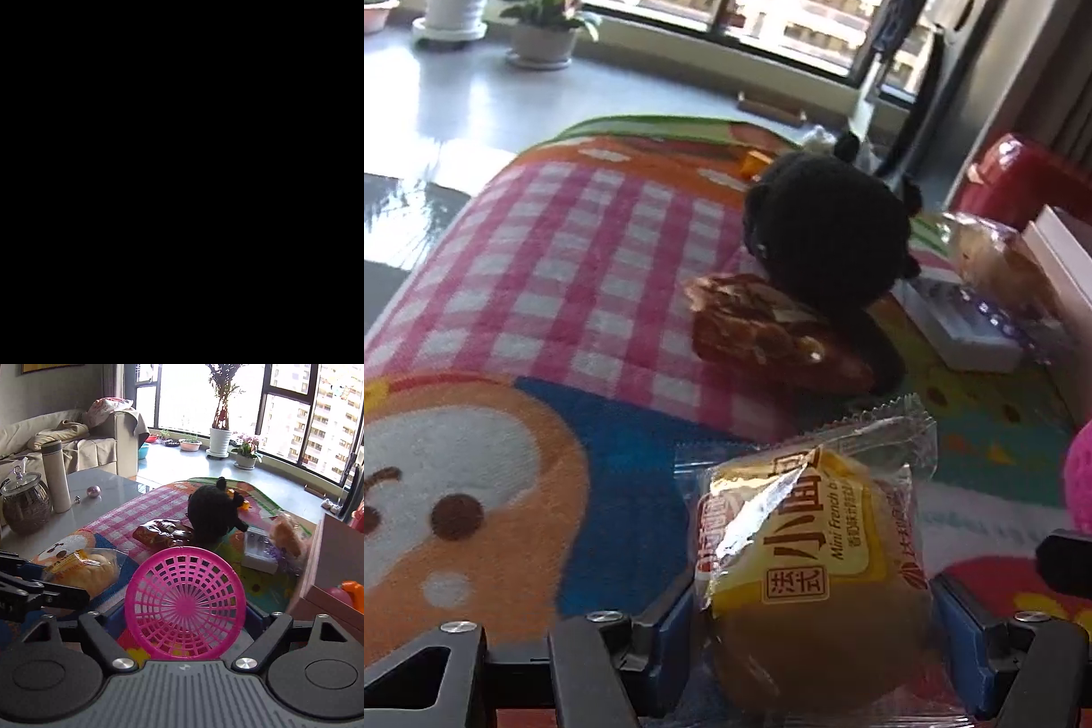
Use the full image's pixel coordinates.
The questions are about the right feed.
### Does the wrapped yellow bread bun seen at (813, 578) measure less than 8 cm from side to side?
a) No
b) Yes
b)

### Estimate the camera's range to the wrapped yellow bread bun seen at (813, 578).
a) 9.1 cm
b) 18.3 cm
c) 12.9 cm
c)

